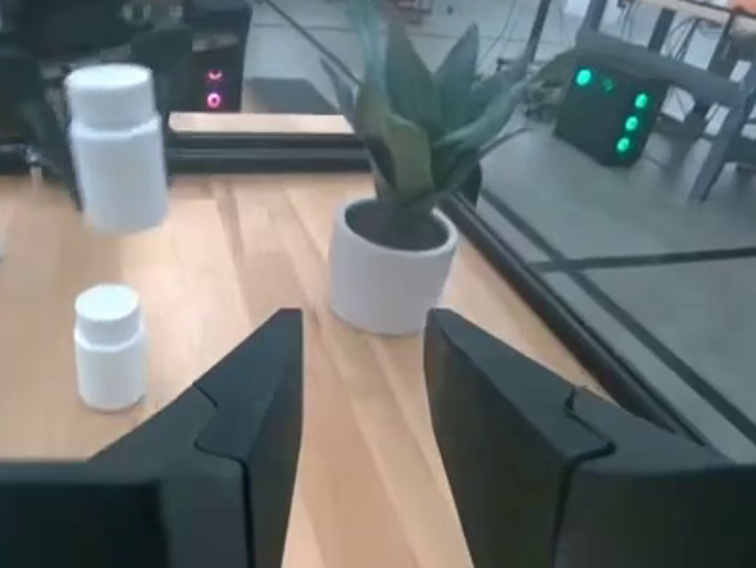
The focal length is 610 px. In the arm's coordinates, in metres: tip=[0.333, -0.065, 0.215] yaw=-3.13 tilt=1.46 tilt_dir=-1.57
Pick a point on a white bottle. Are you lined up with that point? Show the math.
White bottle: pixel (110, 89)
Spot straight below the gripper: below the picture
Error right in the picture ≈ -0.094 m
Error up in the picture ≈ 0.162 m
Picture right, in the arm's axes = (cos(yaw), sin(yaw)) = (cos(-3.13), sin(-3.13)) = (-1.000, -0.012)
Picture up, in the arm's axes = (-sin(yaw), cos(yaw)) = (0.012, -1.000)
Move = error right · picture right + error up · picture up = -0.094 · (-1.000, -0.012) + 0.162 · (0.012, -1.000) = (0.096, -0.161) m
New position = tip + move = (0.333, -0.065) + (0.096, -0.161) = (0.429, -0.226) m
Length of the move = √(0.096² + (-0.161)²) = 0.187 m
Lined up (within 0.02 m)? 0.187 ≥ 0.02, so no
